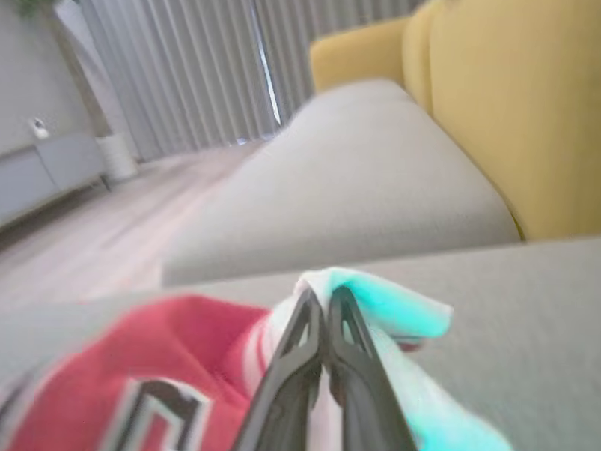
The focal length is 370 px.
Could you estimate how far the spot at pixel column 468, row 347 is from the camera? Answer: The depth of the spot at pixel column 468, row 347 is 213 mm.
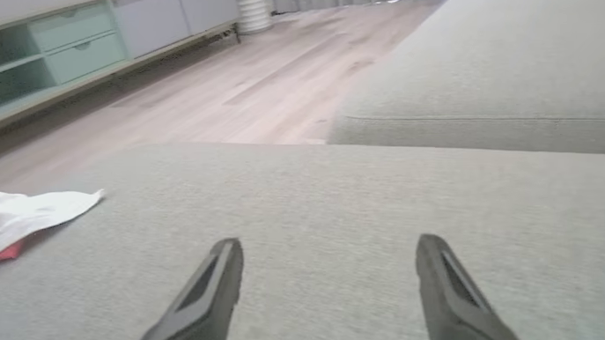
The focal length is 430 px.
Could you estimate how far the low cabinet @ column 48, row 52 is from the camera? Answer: The depth of the low cabinet @ column 48, row 52 is 2097 mm.
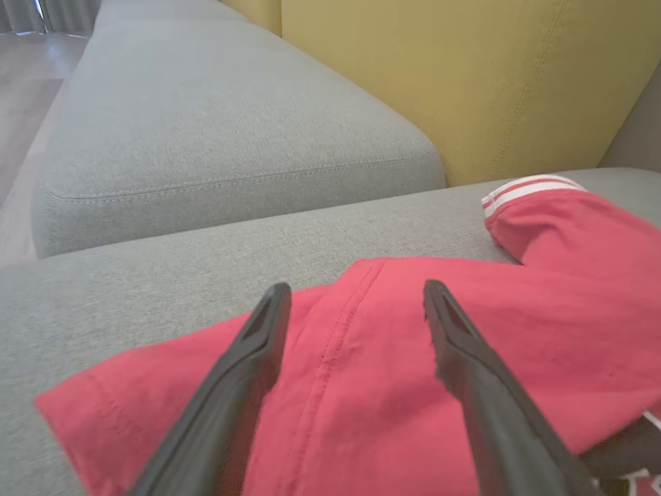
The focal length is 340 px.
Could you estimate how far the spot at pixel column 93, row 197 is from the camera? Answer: The depth of the spot at pixel column 93, row 197 is 363 mm.
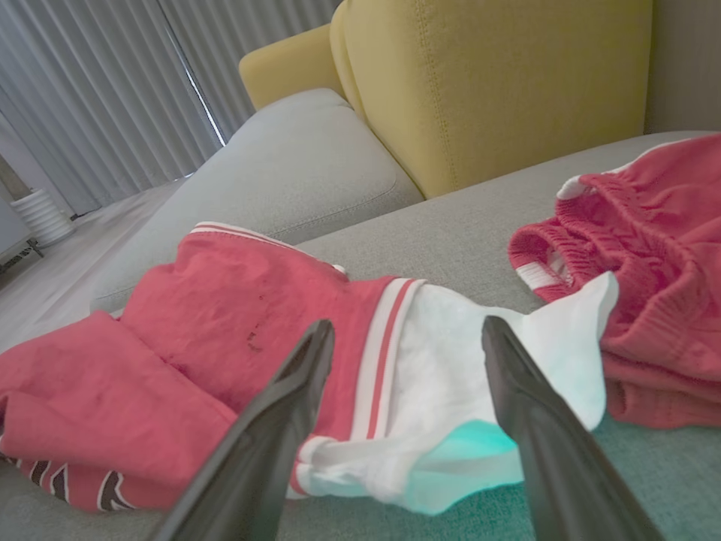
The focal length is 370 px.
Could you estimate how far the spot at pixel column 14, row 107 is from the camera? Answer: The depth of the spot at pixel column 14, row 107 is 3319 mm.
